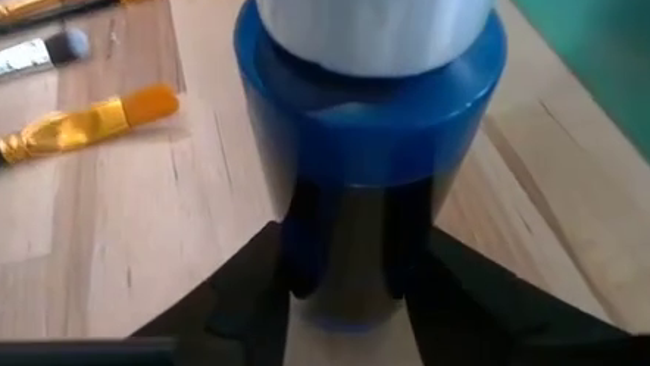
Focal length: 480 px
**Which of the two, the point at column 630, row 143 or the point at column 52, row 268, is further from the camera?
[1] the point at column 52, row 268
[2] the point at column 630, row 143**
2

**Which of the two, the point at column 346, row 300 or the point at column 121, row 40, is further from the camera?
[1] the point at column 121, row 40
[2] the point at column 346, row 300**
1

**Which of the two, the point at column 427, row 332 or the point at column 633, row 205, is further from the camera?
[1] the point at column 633, row 205
[2] the point at column 427, row 332**
1

